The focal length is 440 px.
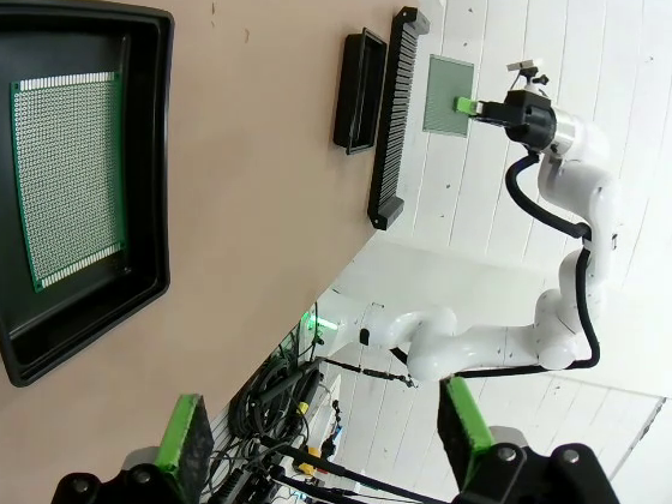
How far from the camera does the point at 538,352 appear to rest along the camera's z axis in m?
0.856

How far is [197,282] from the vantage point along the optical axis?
375mm

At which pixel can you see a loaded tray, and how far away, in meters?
(154, 148), 0.248 meters

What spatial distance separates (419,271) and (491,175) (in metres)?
0.599

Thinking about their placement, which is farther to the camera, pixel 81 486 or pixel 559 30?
pixel 559 30

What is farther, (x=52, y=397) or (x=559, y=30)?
(x=559, y=30)

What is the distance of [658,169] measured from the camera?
163.9 centimetres

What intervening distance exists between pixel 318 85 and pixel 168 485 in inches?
20.26

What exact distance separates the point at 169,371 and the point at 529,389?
2.206 meters

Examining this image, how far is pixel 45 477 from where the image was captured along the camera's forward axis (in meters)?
0.220

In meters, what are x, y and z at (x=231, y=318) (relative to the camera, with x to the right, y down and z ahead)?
(-0.112, 0.071, 0.450)

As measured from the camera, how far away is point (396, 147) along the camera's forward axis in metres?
0.961

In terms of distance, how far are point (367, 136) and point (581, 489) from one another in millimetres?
679

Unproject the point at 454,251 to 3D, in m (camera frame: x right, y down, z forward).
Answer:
(0.580, -0.004, 2.080)

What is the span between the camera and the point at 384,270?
2223 mm

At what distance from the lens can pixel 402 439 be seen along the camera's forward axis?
8.441 feet

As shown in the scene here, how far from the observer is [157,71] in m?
0.231

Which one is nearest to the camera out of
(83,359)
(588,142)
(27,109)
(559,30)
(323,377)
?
(27,109)
